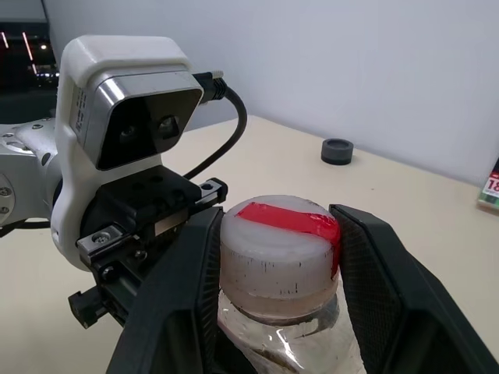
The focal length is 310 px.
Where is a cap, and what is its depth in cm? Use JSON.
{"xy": [277, 272], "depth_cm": 8.4}
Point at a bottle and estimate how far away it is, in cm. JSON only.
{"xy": [283, 313], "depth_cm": 9.2}
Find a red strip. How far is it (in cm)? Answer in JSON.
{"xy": [320, 225], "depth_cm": 9.2}
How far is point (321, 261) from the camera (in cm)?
8.6
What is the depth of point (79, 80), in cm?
9.8
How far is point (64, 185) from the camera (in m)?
0.137
